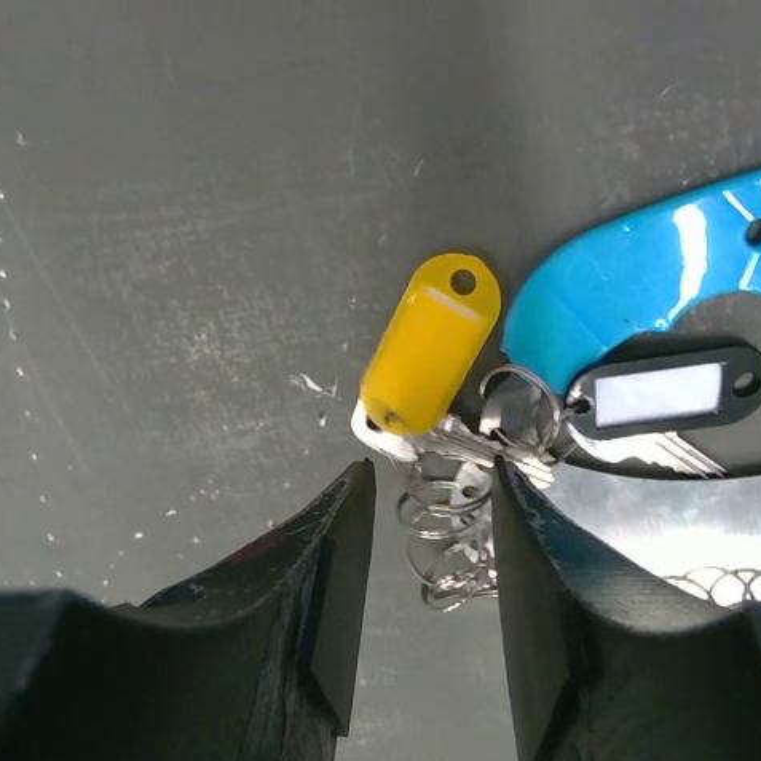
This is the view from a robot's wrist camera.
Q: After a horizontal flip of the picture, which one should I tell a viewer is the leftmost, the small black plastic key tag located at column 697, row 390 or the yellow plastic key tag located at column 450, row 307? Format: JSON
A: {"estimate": "the small black plastic key tag"}
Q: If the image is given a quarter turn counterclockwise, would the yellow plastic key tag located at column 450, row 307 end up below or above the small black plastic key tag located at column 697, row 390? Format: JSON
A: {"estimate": "below"}
